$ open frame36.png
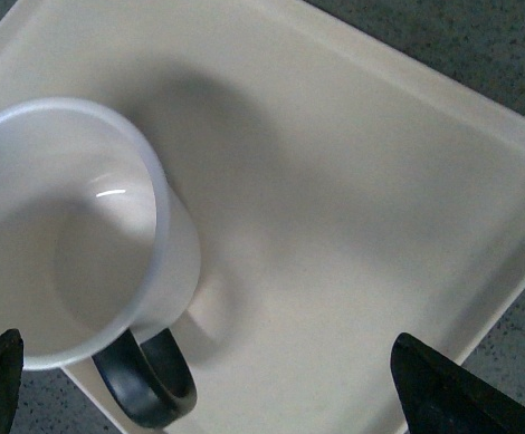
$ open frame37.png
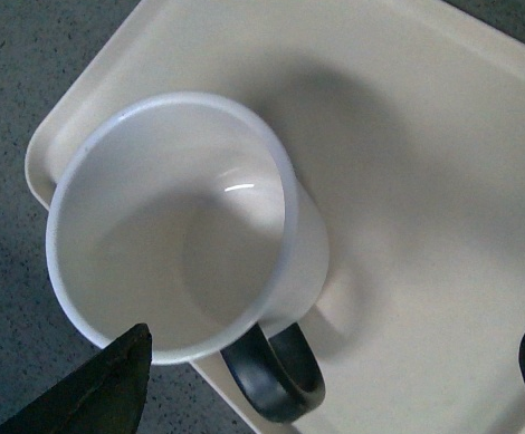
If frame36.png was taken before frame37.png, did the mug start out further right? no
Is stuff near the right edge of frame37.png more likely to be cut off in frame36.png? no
